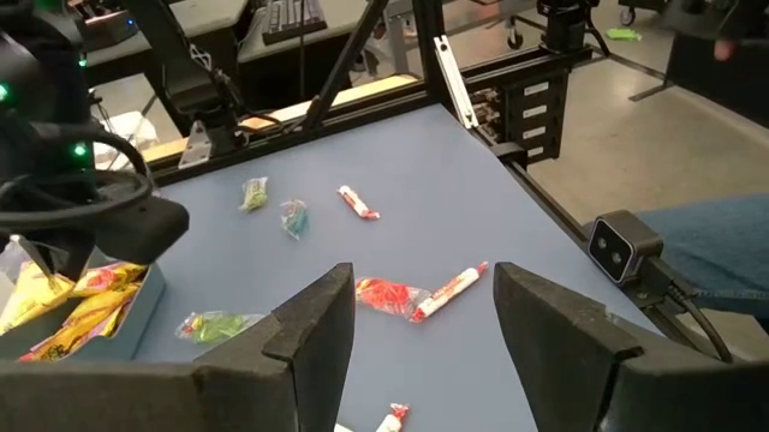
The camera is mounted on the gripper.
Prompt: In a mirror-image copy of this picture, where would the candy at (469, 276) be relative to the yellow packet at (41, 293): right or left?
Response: left

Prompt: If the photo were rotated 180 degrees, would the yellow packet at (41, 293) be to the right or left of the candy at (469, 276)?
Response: right

